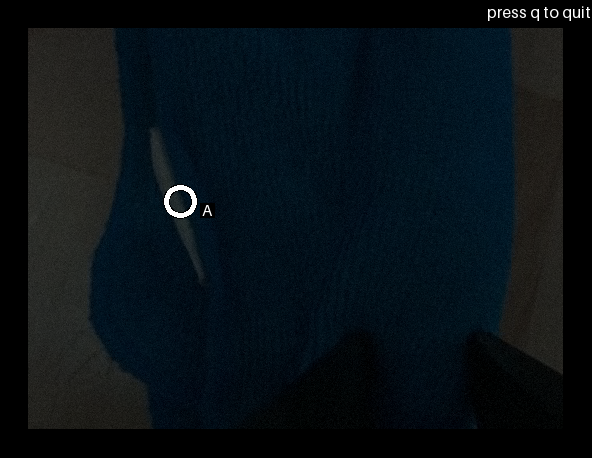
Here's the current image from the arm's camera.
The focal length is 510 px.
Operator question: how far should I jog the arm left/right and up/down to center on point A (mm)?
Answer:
It needs 48 mm left and 33 mm up.
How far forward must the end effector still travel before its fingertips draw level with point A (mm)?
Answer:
Point A: 5 mm.
